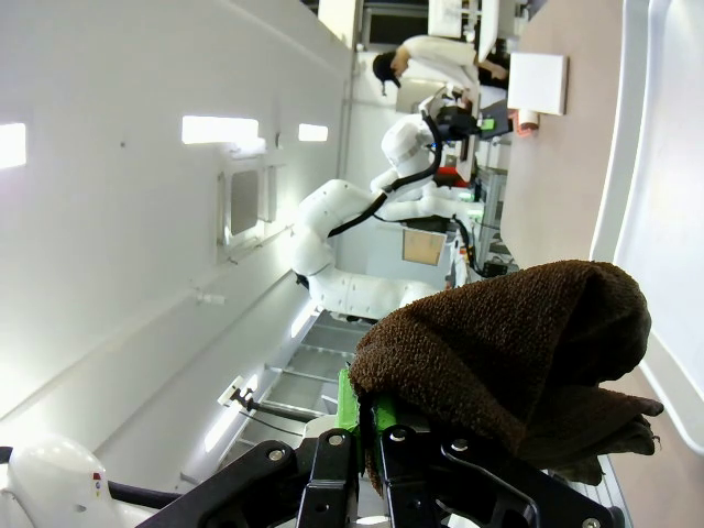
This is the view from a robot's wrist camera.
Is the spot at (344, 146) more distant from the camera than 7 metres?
no
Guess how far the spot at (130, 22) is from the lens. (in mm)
1597 millimetres
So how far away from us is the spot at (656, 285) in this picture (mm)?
284 millimetres
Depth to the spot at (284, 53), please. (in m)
3.383 metres
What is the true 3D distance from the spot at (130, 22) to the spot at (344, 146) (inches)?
152.8 inches
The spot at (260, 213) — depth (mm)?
3540 millimetres
